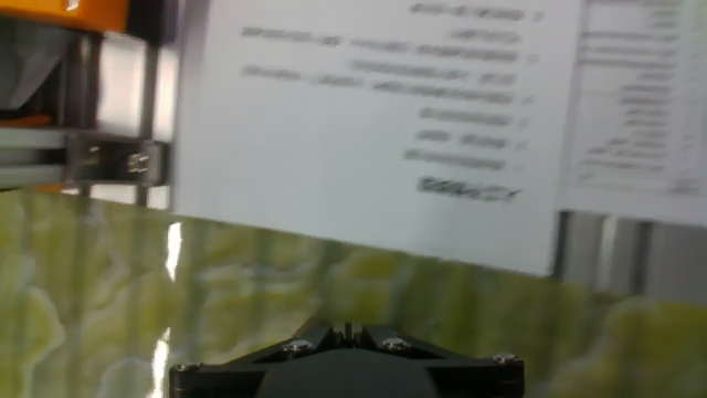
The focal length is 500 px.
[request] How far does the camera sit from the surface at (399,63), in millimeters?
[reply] 266mm
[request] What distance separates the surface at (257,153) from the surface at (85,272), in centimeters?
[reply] 13.6cm
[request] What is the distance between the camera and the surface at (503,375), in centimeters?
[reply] 11.7cm
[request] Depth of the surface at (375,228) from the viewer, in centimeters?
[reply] 27.4cm
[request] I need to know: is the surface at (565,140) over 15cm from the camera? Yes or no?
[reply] yes
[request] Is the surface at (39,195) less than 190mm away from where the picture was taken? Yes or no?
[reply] no
